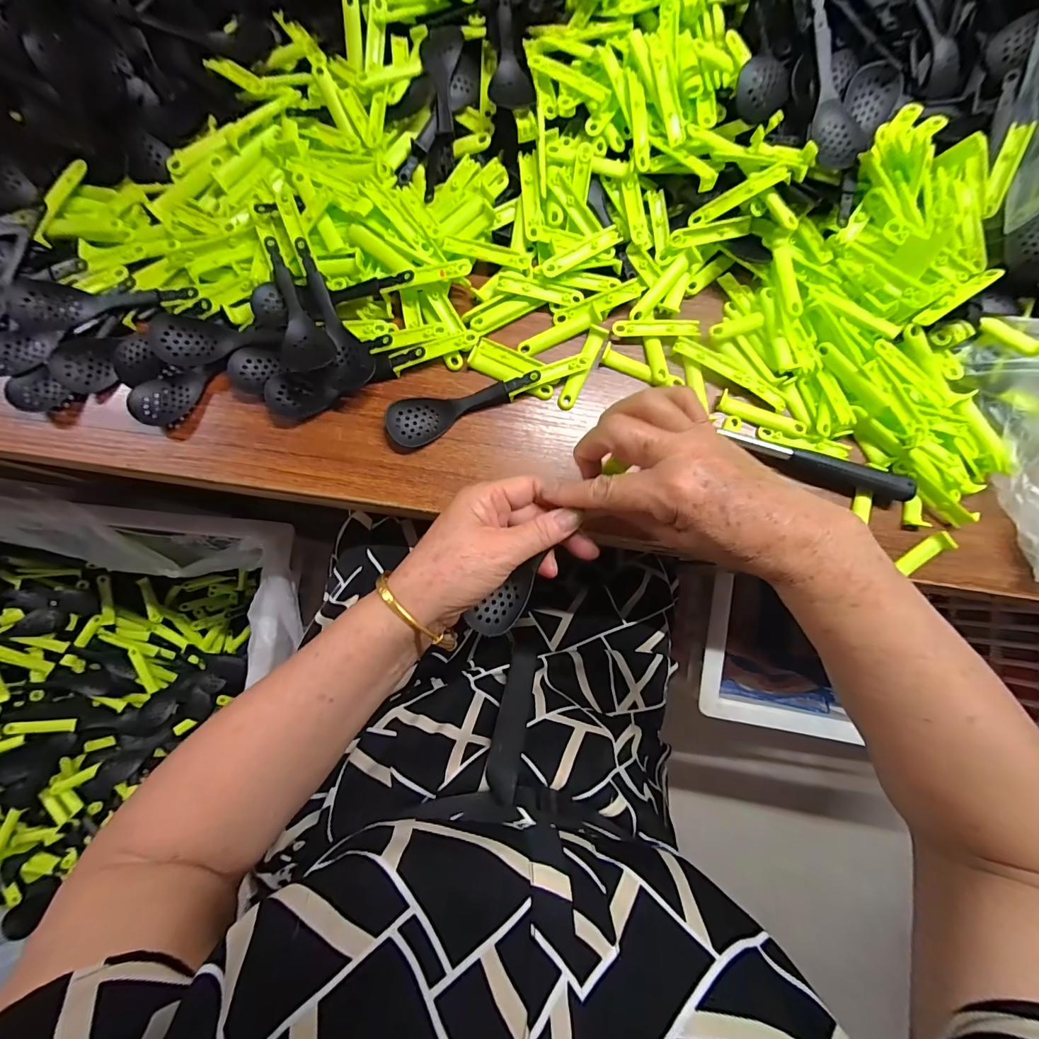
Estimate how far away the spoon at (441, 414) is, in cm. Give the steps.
Edges: (385, 414), (539, 379)
Actual span across the line of sight ≈ 13.2 cm
Span in pixels = √((539 - 385)² + (414 - 379)²) = 158 px
Focal length ≈ 440 px
Distance = focal length · actual span / span in pixels = 440 · 13.2 / 158 = 36.8 cm
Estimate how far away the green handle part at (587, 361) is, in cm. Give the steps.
Edges: (602, 326), (561, 410)
Actual span across the line of sight ≈ 8.1 cm
Span in pixels = √((602 - 561)² + (410 - 326)²) = 93 px
Distance = focal length · actual span / span in pixels = 440 · 8.1 / 93 = 38.3 cm
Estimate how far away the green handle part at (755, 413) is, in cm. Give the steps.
Edges: (719, 398), (804, 436)
Actual span across the line of sight ≈ 8.0 cm
Span in pixels = √((804 - 719)² + (436 - 398)²) = 93 px
Distance = focal length · actual span / span in pixels = 440 · 8.0 / 93 = 37.8 cm
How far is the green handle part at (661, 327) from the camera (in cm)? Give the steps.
Edges: (611, 329), (698, 327)
Actual span across the line of sight ≈ 7.6 cm
Span in pixels = √((698 - 611)² + (329 - 327)²) = 87 px
Distance = focal length · actual span / span in pixels = 440 · 7.6 / 87 = 38.4 cm
